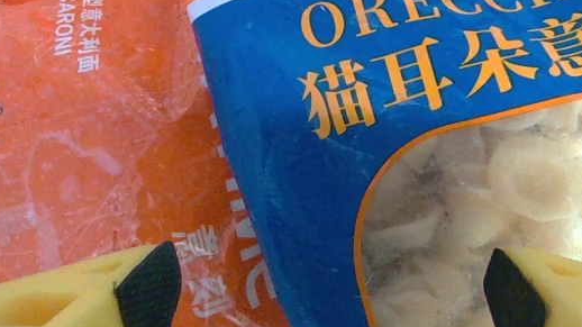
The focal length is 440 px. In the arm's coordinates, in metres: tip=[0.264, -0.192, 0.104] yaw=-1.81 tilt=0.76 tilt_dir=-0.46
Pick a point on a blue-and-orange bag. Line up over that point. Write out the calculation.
Blue-and-orange bag: pixel (443, 57)
Where the gripper would land: (334, 241)
Offset right in the picture ≈ 0.022 m
Offset up in the picture ≈ 0.039 m
Picture right, in the arm's axes = (cos(yaw), sin(yaw)) = (cos(-1.81), sin(-1.81)) = (-0.237, -0.972)
Picture up, in the arm's axes = (-sin(yaw), cos(yaw)) = (0.972, -0.237)
Move = offset right × picture right + offset up × picture up = 0.022 × (-0.237, -0.972) + 0.039 × (0.972, -0.237) = (0.033, -0.031) m
Target = tip + move = (0.264, -0.192) + (0.033, -0.031) = (0.297, -0.223) m
Length of the move = √(0.033² + (-0.031)²) = 0.045 m
Lined up before the move (within 0.02 m)? 0.045 ≥ 0.02, so no
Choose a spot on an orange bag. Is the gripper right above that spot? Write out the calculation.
Orange bag: pixel (71, 115)
Where the gripper would land: (334, 241)
Offset right in the picture ≈ -0.068 m
Offset up in the picture ≈ 0.031 m
Picture right, in the arm's axes = (cos(yaw), sin(yaw)) = (cos(-1.81), sin(-1.81)) = (-0.237, -0.972)
Picture up, in the arm's axes = (-sin(yaw), cos(yaw)) = (0.972, -0.237)
Move = offset right × picture right + offset up × picture up = -0.068 × (-0.237, -0.972) + 0.031 × (0.972, -0.237) = (0.046, 0.059) m
Target = tip + move = (0.264, -0.192) + (0.046, 0.059) = (0.310, -0.133) m
Length of the move = √(0.046² + 0.059²) = 0.075 m
Lined up (within 0.02 m)? 0.075 ≥ 0.02, so no
